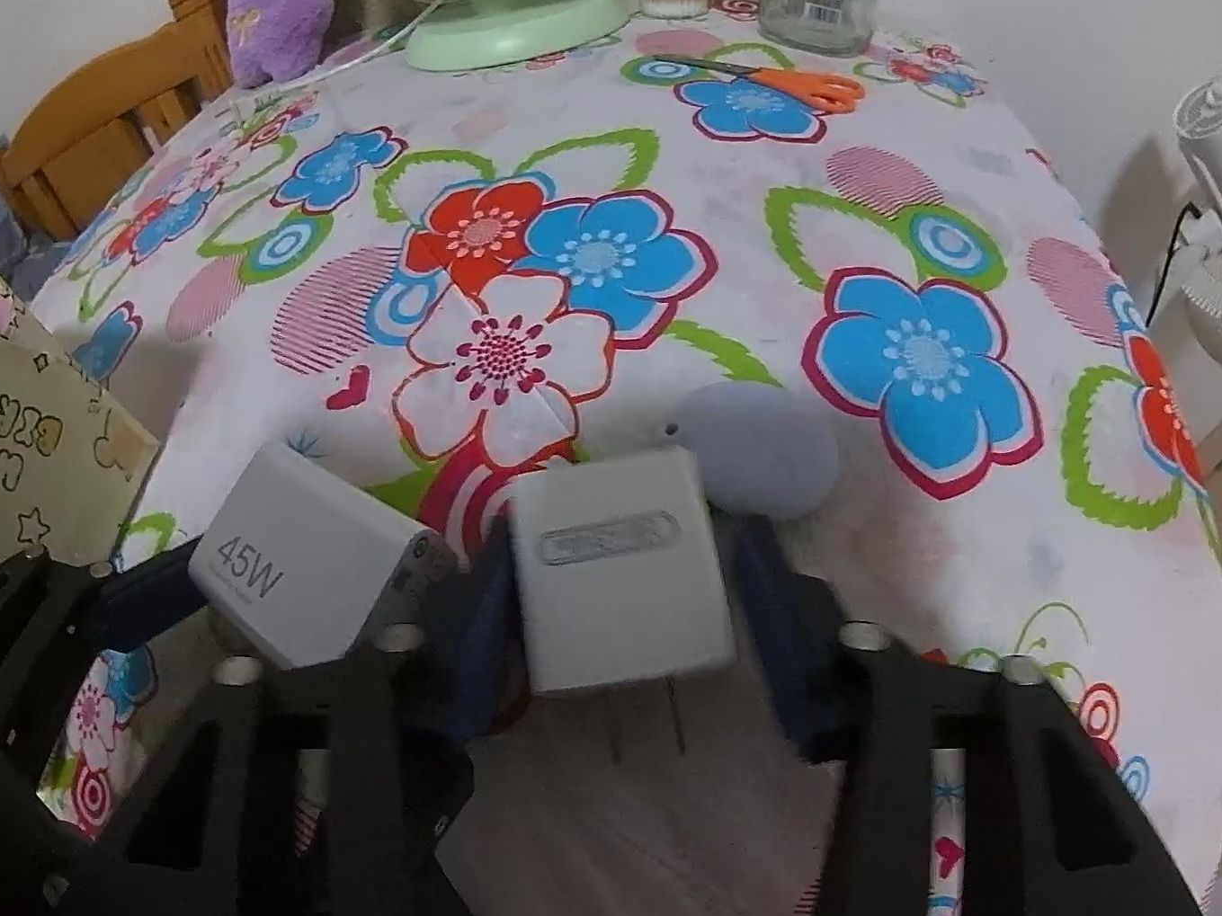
How broad is the white MINGYI charger seen at (620, 577)? In inches, please. 1.5
Camera distance of the white MINGYI charger seen at (620, 577)? In inches, please. 3.8
